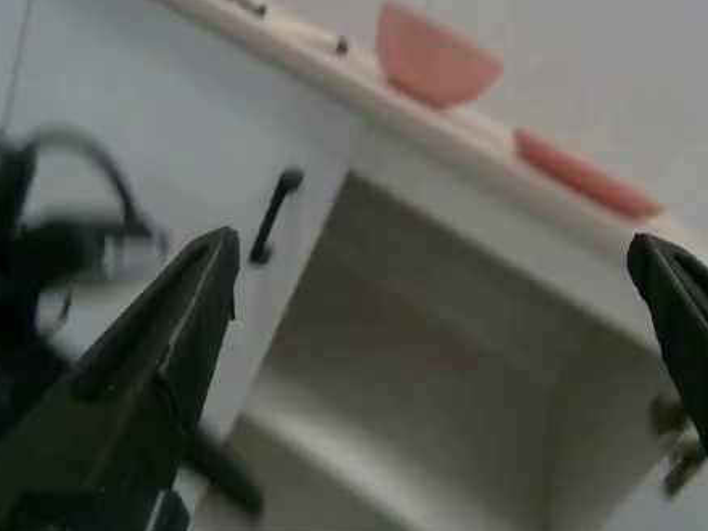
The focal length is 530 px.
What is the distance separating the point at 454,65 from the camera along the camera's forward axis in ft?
1.67

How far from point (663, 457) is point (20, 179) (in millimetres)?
500

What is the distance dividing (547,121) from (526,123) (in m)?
0.04

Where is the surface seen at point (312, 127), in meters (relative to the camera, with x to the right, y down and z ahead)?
(-0.036, -0.125, 0.482)

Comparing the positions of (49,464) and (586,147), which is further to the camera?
(586,147)

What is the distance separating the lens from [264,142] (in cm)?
50.6

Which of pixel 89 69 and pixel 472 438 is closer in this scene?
pixel 89 69

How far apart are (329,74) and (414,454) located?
1.513 feet

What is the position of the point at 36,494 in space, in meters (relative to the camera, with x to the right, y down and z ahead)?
(-0.037, 0.027, 0.066)

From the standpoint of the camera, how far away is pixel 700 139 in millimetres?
838

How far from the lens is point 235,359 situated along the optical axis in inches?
22.94

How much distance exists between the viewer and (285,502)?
0.78m

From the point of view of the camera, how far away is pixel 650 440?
0.48 metres

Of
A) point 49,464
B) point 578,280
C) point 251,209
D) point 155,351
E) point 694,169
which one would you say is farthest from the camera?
point 694,169

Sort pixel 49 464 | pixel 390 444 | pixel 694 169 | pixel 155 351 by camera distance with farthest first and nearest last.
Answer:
1. pixel 694 169
2. pixel 390 444
3. pixel 155 351
4. pixel 49 464

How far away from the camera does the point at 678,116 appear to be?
2.768 feet

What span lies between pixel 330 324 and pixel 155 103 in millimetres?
409

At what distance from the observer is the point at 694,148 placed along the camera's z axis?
84.5cm

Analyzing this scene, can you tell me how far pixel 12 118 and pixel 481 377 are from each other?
74.0 cm

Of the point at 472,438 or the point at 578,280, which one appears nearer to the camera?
the point at 578,280

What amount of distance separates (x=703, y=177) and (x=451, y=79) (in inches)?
23.57

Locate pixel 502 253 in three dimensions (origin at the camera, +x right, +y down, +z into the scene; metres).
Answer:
(0.127, -0.010, 0.439)

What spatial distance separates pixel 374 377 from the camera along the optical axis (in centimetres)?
76.0
